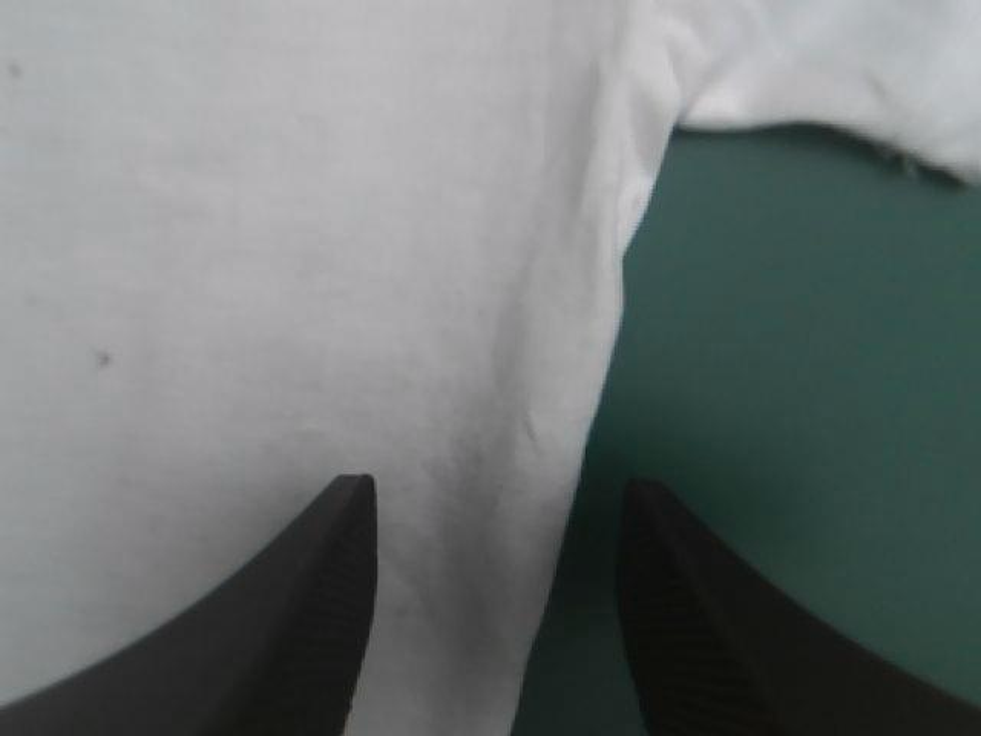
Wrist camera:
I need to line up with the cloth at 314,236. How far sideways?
For the cloth at 314,236: 3.3cm left.
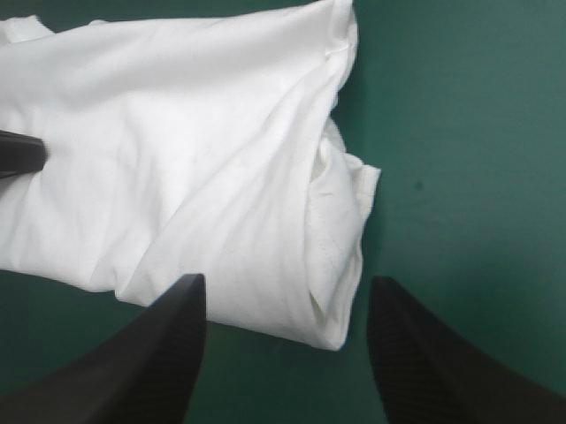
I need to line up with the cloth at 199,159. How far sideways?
For the cloth at 199,159: 5.3cm left.
